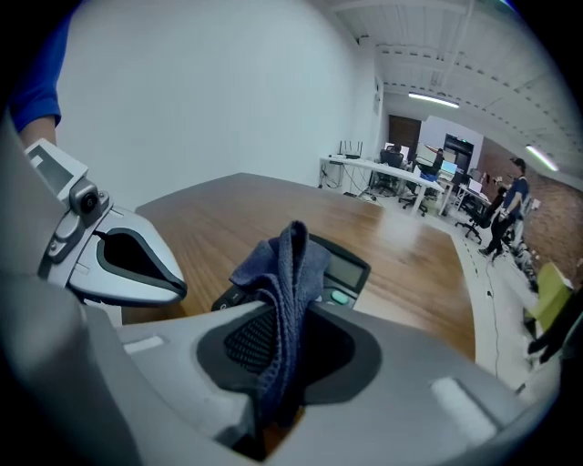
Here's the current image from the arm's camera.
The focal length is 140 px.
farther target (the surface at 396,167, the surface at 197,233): the surface at 396,167
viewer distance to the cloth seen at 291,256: 11.2 centimetres
